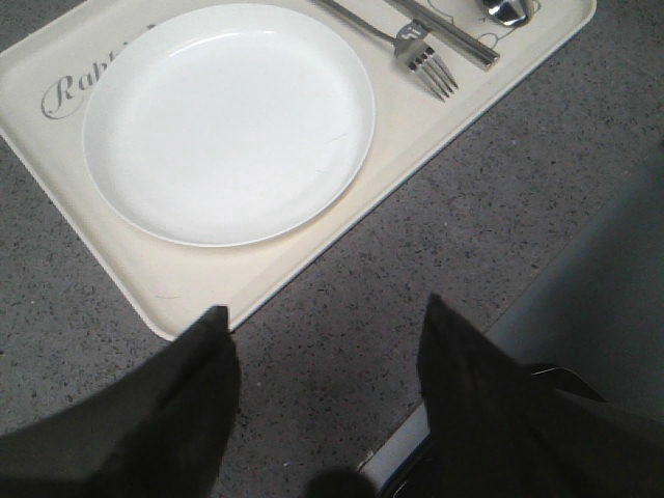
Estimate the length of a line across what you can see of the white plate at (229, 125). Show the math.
Physical span ≈ 18.3 cm
Edges: (84, 125), (374, 125)
Span in the image = 374 - 84 = 290 px
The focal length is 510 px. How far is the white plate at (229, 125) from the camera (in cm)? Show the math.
Depth = focal length * physical span / span in the image = 510 * 18.3 / 290 = 32.2 cm
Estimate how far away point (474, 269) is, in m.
0.294
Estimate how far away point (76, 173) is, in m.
0.331
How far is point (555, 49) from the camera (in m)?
0.345
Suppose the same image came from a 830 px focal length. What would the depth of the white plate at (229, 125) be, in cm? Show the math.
Depth = focal length * physical span / span in the image = 830 * 18.3 / 290 = 52.4 cm
